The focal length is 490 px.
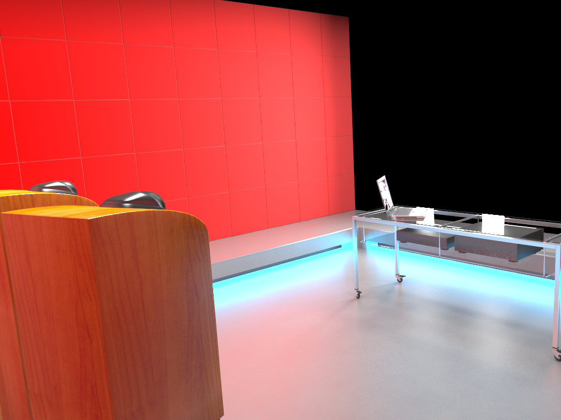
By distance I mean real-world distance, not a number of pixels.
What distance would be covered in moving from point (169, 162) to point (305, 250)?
1644 mm

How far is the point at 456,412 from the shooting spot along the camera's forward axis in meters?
2.34

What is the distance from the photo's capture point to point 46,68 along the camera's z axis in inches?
160

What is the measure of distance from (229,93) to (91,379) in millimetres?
4772

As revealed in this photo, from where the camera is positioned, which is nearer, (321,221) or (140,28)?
(140,28)

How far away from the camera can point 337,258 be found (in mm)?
5146

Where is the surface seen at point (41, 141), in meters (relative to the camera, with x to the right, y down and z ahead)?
(-2.02, -0.58, 4.10)

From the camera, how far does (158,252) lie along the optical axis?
2.37ft

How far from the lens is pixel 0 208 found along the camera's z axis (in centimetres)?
102

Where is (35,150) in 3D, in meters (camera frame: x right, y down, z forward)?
(-2.05, -0.50, 4.08)

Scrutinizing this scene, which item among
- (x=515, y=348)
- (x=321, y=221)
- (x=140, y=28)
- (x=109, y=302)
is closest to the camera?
(x=109, y=302)

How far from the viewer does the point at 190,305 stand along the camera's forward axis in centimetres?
79

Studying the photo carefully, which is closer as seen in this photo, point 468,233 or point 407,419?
point 407,419

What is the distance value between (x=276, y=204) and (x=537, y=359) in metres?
3.45

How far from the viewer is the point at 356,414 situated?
237 cm

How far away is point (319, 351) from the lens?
3057mm

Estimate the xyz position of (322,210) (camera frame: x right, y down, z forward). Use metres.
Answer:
(0.54, 0.01, 6.22)

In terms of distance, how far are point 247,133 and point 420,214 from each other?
2451 millimetres

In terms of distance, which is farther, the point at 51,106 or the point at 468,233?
the point at 51,106

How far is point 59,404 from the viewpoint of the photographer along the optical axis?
28.6 inches

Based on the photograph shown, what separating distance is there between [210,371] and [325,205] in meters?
5.46

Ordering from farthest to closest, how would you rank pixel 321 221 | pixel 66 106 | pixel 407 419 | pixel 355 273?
pixel 321 221, pixel 66 106, pixel 355 273, pixel 407 419

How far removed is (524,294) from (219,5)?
396 cm
